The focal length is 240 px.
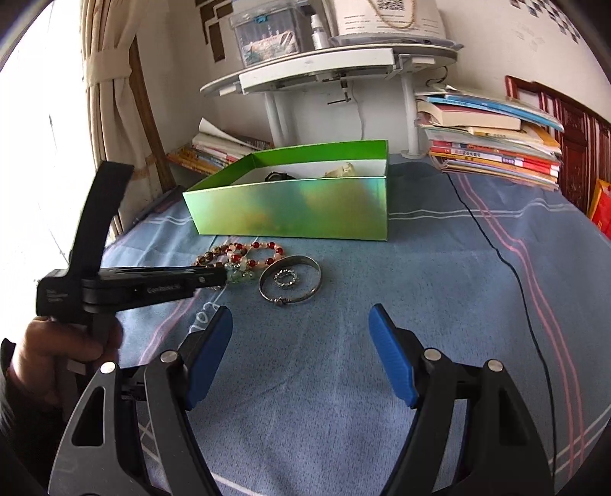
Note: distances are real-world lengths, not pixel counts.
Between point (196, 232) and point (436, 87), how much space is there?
509 millimetres

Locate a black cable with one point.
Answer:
[526, 309]

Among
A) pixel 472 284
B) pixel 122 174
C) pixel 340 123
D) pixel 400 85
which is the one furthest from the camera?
pixel 340 123

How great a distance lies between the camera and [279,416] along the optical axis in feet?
0.388

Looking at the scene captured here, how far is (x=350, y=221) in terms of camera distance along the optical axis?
0.243 m

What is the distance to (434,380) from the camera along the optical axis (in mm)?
58

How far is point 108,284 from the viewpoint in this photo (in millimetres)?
102

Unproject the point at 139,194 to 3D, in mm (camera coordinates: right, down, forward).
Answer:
(-408, -134, 477)

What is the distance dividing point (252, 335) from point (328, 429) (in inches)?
3.77

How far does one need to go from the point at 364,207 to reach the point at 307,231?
7.4 centimetres

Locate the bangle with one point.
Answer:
(317, 272)

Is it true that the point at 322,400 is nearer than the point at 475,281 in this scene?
Yes

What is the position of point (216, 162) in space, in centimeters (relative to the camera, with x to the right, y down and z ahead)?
(-22.3, -22.3, 55.4)

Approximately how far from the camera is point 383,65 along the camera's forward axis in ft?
0.813

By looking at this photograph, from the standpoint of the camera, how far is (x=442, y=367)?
6.3cm

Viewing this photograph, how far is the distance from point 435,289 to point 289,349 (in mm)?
130

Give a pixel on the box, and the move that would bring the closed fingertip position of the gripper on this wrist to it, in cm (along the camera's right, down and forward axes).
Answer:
[290,210], offset (-1.4, -7.8, 13.0)

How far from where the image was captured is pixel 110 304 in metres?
0.105

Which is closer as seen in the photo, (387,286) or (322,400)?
(322,400)

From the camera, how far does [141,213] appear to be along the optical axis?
0.495 metres

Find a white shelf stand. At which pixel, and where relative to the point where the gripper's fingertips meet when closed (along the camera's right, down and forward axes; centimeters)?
(336, 65), offset (4.9, -30.2, 13.4)
